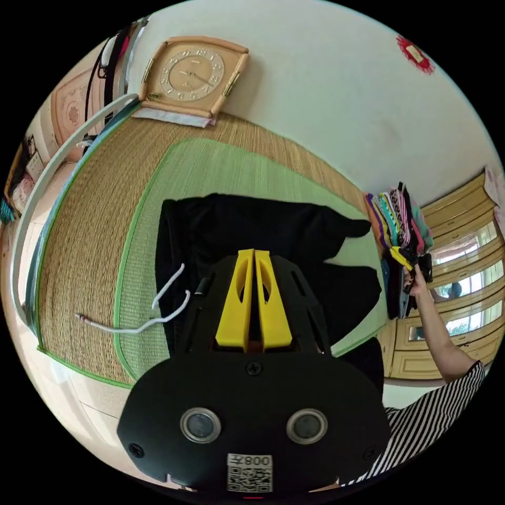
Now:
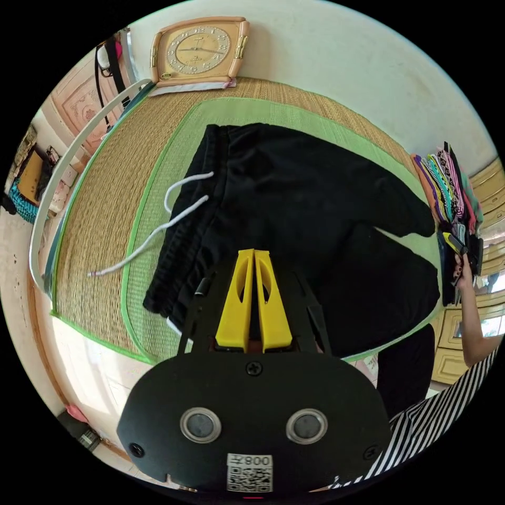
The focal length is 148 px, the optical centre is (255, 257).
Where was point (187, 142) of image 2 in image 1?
[164, 192]
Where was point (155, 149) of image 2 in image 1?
[134, 192]
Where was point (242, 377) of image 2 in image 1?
on the gripper
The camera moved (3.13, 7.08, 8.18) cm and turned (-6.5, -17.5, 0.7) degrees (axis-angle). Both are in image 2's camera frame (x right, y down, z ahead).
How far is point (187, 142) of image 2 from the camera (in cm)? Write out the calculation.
Match in image 1: (164, 192)
Lens distortion: too large to triangulate
Estimated depth ≈ 26.8 cm
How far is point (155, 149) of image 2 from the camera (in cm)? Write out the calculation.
Match in image 1: (134, 192)
Lens distortion: too large to triangulate
Estimated depth ≈ 25.5 cm
